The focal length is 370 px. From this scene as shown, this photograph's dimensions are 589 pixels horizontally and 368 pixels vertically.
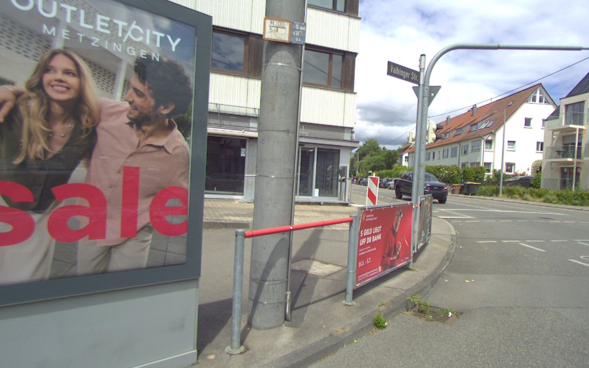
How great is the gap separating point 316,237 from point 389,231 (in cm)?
286

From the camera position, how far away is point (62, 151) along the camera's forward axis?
2285 millimetres

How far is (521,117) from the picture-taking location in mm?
46150

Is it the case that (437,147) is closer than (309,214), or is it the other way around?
(309,214)

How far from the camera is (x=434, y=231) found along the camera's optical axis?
9.30 m

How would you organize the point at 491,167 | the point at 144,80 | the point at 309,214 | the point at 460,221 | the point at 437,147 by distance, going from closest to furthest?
the point at 144,80
the point at 309,214
the point at 460,221
the point at 491,167
the point at 437,147

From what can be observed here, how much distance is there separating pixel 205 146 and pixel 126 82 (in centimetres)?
67

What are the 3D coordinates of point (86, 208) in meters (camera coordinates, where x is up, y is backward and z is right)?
(-0.15, -2.39, -1.31)

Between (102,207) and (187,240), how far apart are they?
465 cm

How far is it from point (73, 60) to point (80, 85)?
0.48ft

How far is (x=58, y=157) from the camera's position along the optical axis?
2270 millimetres

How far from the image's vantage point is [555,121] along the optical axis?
110 feet

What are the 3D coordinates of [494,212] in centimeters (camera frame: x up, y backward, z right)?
(-116, -1546, 857)

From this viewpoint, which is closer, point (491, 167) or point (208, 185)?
point (208, 185)

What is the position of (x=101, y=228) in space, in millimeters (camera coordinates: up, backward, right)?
(-274, -2425, -1237)

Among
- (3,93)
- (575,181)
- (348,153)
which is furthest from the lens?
(575,181)

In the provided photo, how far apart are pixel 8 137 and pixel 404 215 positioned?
4619mm

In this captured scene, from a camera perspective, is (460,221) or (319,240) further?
(460,221)

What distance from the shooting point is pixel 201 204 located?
2831mm

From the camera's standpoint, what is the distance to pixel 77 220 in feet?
7.71

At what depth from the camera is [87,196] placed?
239cm

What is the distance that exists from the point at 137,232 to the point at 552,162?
37867mm

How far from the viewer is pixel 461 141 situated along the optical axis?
56.8 m
